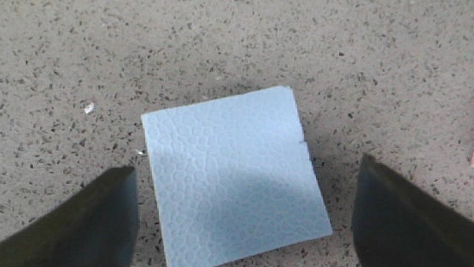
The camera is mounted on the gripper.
A gripper closing on the light sky-blue smooth foam cube needs an opening of about 6 cm.
